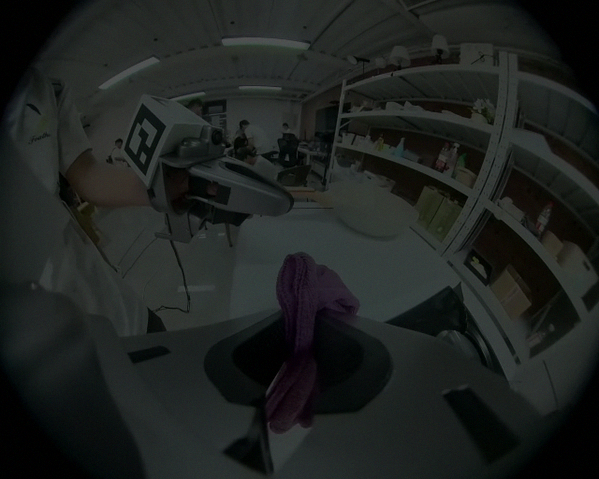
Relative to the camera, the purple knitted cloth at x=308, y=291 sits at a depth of 9.2 centimeters.
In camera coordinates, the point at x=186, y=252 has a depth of 138.3 centimeters.
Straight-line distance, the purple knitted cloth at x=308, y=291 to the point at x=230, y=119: 619.9 centimeters.
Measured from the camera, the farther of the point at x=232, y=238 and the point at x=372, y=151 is the point at x=232, y=238.
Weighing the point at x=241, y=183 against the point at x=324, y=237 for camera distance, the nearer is the point at x=241, y=183.
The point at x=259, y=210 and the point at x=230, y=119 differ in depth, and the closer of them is the point at x=259, y=210.
